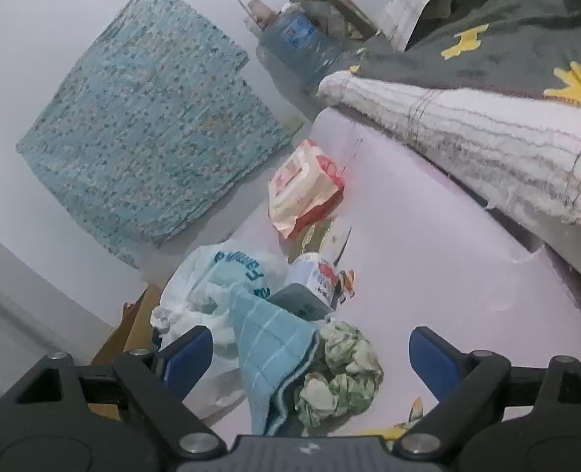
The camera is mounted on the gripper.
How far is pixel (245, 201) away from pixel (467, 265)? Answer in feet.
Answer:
6.3 ft
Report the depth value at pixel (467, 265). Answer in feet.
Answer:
0.9 ft
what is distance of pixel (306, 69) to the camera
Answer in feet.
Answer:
5.6 ft
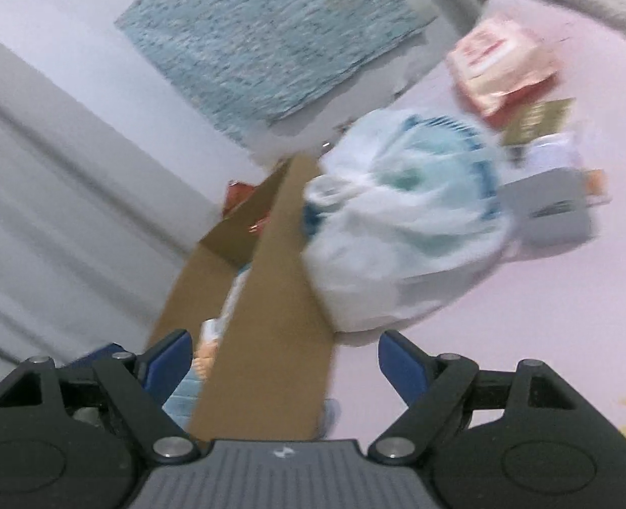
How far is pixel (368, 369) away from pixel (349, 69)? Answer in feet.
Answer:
5.8 ft
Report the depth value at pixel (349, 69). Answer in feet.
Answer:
5.8 ft
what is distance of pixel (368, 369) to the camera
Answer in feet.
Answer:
1.2 ft
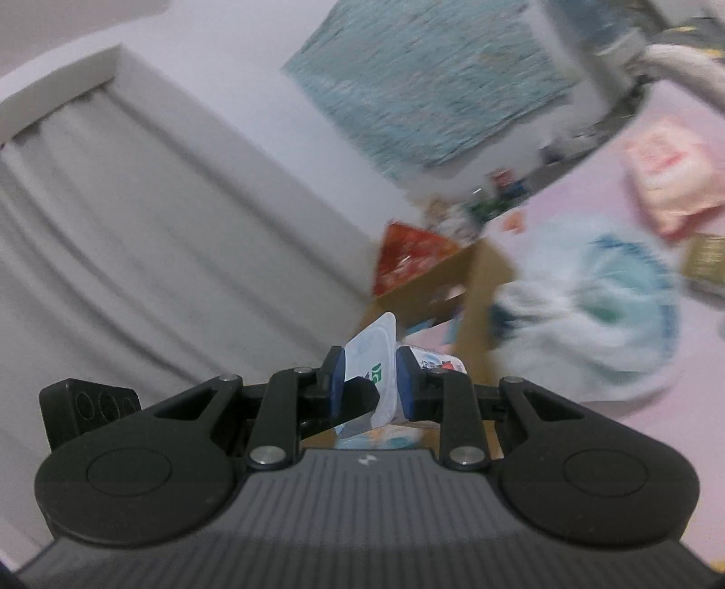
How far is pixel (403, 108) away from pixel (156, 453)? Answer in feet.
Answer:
6.5 ft
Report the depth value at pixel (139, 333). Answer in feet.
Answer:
4.1 ft
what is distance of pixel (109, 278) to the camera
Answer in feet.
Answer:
4.0 ft
